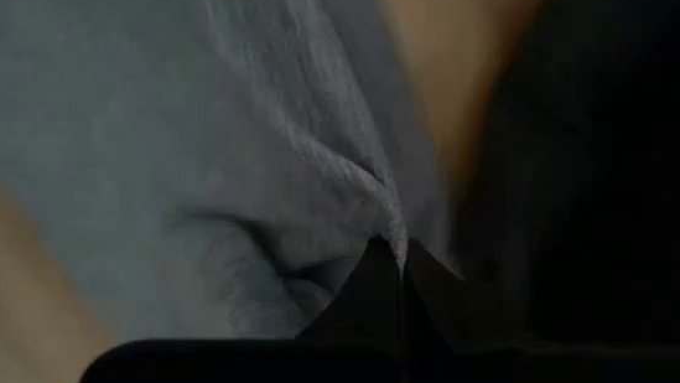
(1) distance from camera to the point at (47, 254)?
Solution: about 21.1 cm
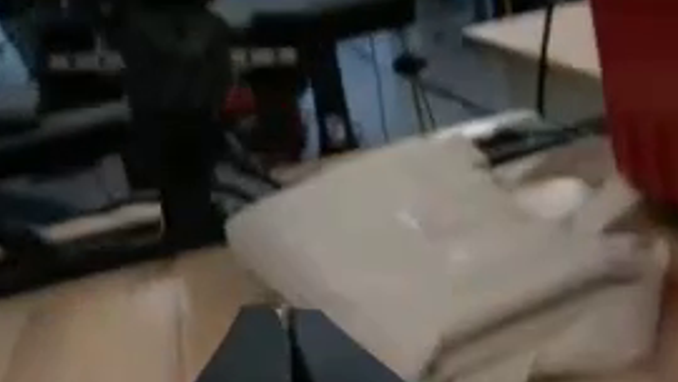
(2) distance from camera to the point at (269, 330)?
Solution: about 9.7 cm
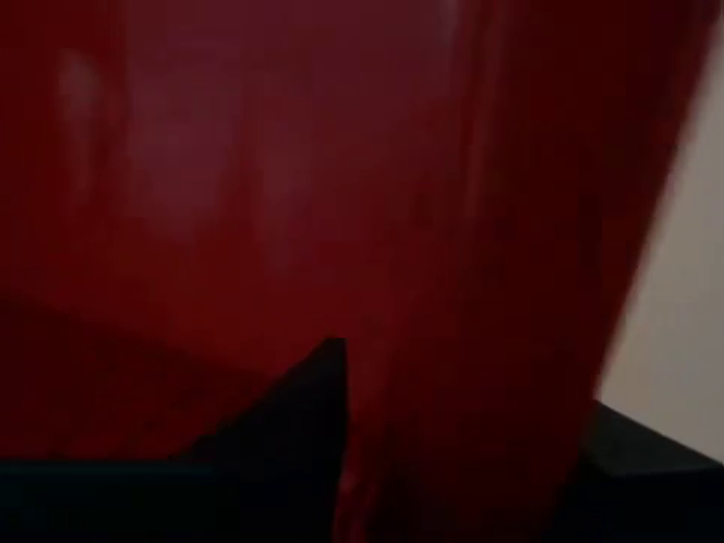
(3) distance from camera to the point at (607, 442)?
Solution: about 6.2 cm
